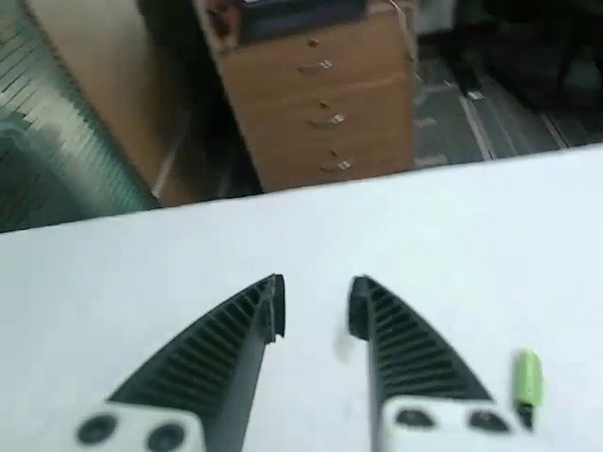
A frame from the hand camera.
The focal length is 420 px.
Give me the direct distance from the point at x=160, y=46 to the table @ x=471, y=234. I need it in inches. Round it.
About 50 in apart.
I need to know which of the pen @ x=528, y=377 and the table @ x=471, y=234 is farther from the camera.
The table is farther.
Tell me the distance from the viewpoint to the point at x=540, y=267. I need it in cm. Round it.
About 37 cm from the camera.
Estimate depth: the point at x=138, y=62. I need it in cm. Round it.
Estimated at 122 cm.
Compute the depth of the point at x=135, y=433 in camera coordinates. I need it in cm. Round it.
7 cm or so.
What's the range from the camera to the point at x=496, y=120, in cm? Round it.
The point at x=496, y=120 sits about 168 cm away.
